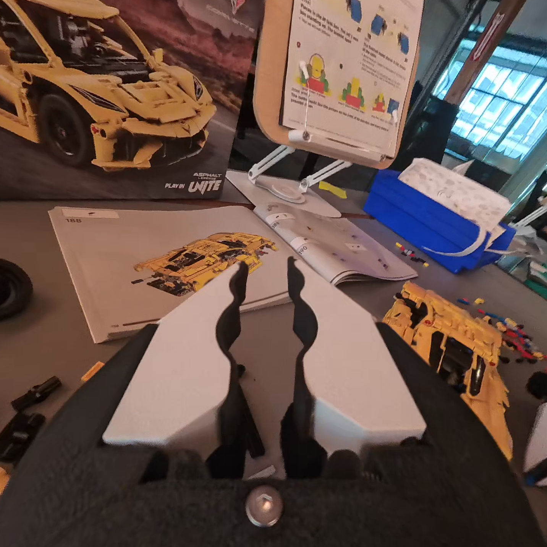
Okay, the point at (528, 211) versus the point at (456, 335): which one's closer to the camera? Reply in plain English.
Between the point at (528, 211) and the point at (456, 335), the one more in the foreground is the point at (456, 335).
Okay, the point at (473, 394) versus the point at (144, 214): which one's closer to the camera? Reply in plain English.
Between the point at (473, 394) and the point at (144, 214), the one more in the foreground is the point at (473, 394).
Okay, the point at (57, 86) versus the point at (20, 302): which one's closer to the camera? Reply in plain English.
Between the point at (57, 86) and the point at (20, 302), the one more in the foreground is the point at (20, 302).
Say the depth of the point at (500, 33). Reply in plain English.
Measured from the camera, the point at (500, 33) is 366.3 cm away.
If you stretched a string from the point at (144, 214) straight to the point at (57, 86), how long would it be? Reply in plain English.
distance from the point at (144, 214) to the point at (57, 86) is roughly 14.0 cm
